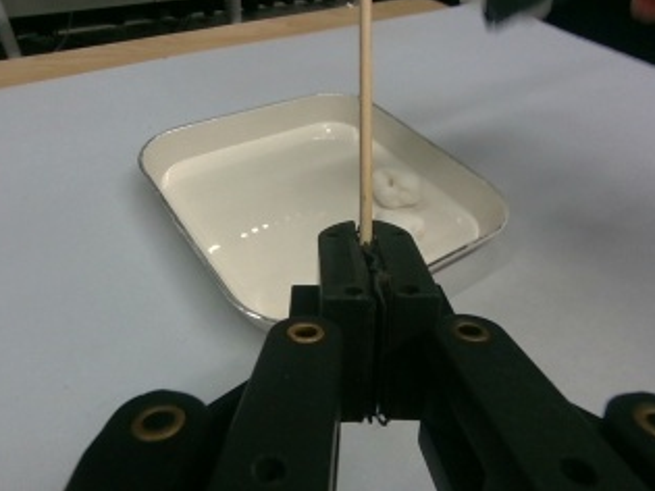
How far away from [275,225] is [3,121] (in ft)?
0.619

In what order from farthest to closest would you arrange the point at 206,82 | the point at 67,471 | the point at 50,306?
the point at 206,82, the point at 50,306, the point at 67,471

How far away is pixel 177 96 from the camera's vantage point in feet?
1.008

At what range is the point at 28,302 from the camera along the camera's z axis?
17.9cm

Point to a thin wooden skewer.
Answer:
[362, 98]

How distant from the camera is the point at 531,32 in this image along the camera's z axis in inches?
18.74

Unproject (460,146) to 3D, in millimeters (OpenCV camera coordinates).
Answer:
(87, -65, 298)

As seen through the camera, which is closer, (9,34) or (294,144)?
(294,144)

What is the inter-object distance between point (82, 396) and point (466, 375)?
14.4 centimetres

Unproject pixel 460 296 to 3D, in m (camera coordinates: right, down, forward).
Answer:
(0.060, 0.023, 0.205)

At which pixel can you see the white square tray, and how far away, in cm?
[190, 152], 25.2 cm

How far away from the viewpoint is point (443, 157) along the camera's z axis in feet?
0.824

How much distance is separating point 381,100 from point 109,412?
27.0cm

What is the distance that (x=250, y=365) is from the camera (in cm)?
17.1

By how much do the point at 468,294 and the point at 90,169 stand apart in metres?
0.208

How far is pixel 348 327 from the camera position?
77mm

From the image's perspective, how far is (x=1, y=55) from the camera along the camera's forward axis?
5.114ft

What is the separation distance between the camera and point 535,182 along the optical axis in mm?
278

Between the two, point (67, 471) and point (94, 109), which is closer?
point (67, 471)
